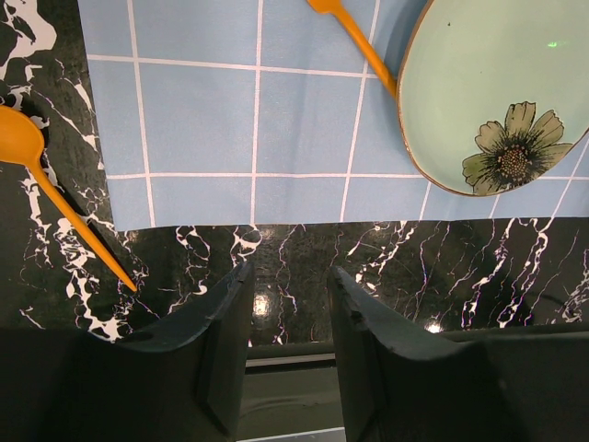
Question: gripper has to go right for the blue placemat at (244,112)?
Answer: No.

Question: Along the approach vector, what's the offset from the TCP to the plate at (493,101) in mm? Number only.
Answer: 194

Question: How much further along its pointing direction must the tool tip go to reach the level of the blue placemat at (244,112) in mm? Number only.
Answer: 158

Question: Is the plate at (493,101) left or right of the gripper, and by how much in mm? Number only. Count left as positive.
Answer: -169

Question: Quick check: fingertips to the spoon at (21,137), along the approach axis, how far in mm? Number only.
Answer: 117

Question: How far do I shift left or right to line up with the spoon at (21,137) in mm? Number only. Positive means left.
Answer: 184

